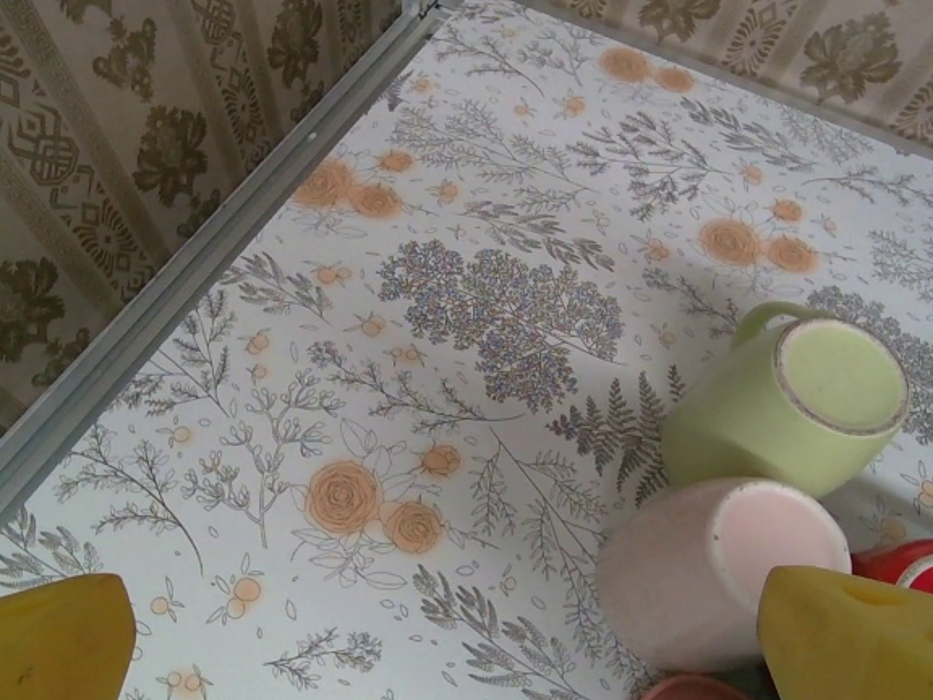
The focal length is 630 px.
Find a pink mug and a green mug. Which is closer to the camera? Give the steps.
Pink mug: pixel (711, 571), depth ~ 22.8 cm
Green mug: pixel (800, 407), depth ~ 25.6 cm
Comparison: 22.8 < 25.6
Answer: pink mug
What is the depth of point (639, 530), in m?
0.284
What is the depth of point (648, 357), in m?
0.382
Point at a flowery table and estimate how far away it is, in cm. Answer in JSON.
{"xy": [477, 303], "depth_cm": 39.5}
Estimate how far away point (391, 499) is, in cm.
33.7
